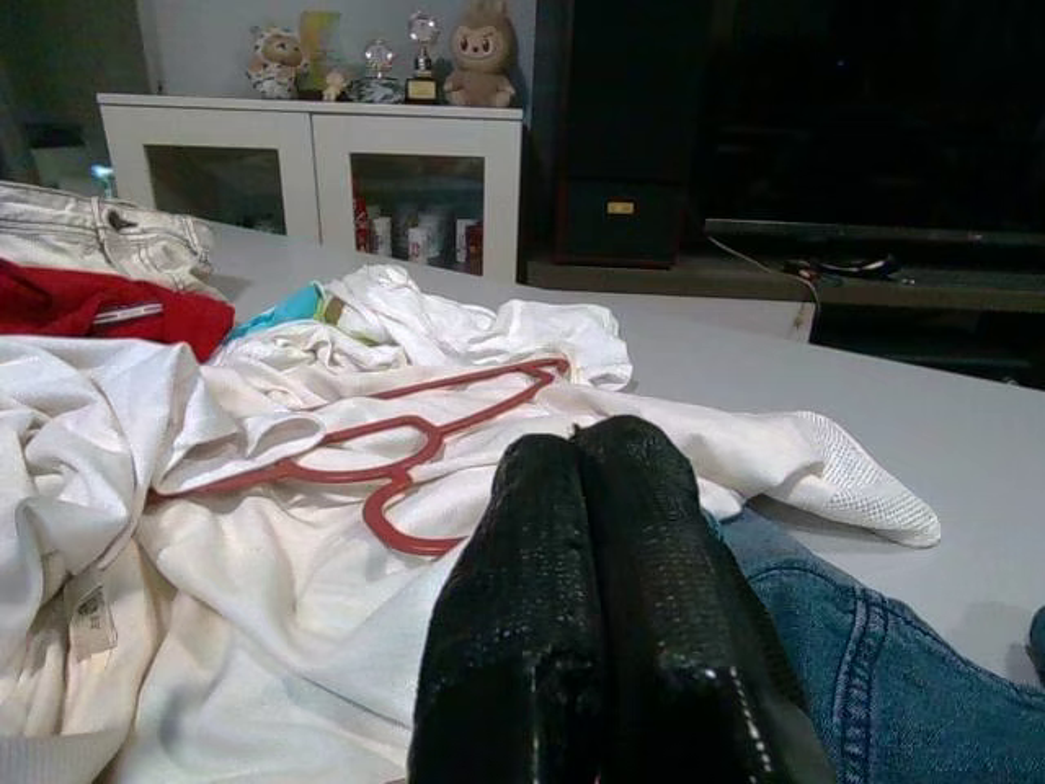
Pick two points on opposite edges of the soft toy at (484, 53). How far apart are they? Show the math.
Actual size ≈ 13.5 cm
Endpoints: (452, 52), (512, 54)
Apparent size = sqrt((512 - 452)^2 + (54 - 52)^2) = 60 px
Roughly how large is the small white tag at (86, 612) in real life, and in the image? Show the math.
Actual size ≈ 2.9 cm
Endpoints: (77, 575), (97, 653)
Apparent size = sqrt((97 - 77)^2 + (653 - 575)^2) = 81 px
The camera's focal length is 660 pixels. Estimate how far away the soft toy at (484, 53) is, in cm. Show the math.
Distance = focal length * actual size / apparent size = 660 * 13.5 / 60 = 148.5 cm
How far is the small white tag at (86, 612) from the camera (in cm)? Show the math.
Distance = focal length * actual size / apparent size = 660 * 2.9 / 81 = 23.6 cm
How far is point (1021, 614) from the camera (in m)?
0.287
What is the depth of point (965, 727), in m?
0.193
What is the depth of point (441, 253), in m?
1.418
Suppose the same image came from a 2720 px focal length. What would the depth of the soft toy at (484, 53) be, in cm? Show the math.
Distance = focal length * actual size / apparent size = 2720 * 13.5 / 60 = 612.0 cm
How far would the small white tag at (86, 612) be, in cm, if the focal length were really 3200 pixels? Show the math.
Distance = focal length * actual size / apparent size = 3200 * 2.9 / 81 = 114.6 cm
